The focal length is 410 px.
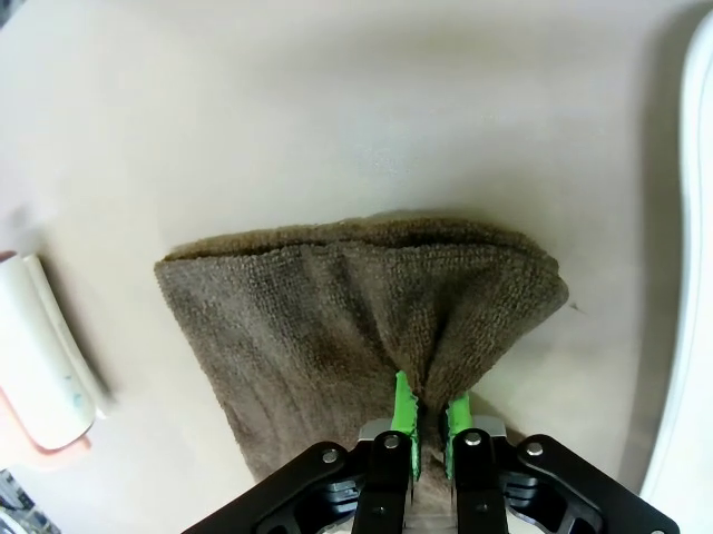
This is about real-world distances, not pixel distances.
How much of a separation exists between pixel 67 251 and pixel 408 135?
0.18 m

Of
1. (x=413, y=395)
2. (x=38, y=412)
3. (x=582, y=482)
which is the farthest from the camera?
(x=38, y=412)

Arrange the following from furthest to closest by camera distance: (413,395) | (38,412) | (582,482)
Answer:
(38,412) > (413,395) > (582,482)

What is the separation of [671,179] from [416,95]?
91mm

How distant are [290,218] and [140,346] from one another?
4.40 inches

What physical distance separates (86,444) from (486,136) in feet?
0.83

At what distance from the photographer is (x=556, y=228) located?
0.12 meters

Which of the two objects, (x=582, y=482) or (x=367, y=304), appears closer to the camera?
(x=582, y=482)

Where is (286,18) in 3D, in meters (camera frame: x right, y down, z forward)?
(-0.021, -0.085, 0.112)

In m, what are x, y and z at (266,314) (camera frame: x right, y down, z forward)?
(-0.030, 0.013, 0.145)

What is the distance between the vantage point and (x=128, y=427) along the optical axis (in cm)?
22.2

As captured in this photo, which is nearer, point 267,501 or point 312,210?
point 267,501

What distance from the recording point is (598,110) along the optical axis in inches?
4.01

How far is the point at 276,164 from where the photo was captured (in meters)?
0.13

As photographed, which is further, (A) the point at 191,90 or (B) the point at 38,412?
(B) the point at 38,412

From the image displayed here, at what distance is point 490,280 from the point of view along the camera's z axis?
119 mm

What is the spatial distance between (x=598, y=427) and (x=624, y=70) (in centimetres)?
14.1

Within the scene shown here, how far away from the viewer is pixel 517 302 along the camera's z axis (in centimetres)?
11.9

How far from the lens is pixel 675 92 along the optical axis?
0.09 m

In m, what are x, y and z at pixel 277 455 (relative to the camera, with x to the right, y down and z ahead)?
(-0.034, 0.083, 0.178)

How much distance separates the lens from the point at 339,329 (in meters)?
0.14

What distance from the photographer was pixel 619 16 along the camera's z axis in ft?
0.28

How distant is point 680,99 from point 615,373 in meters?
0.10
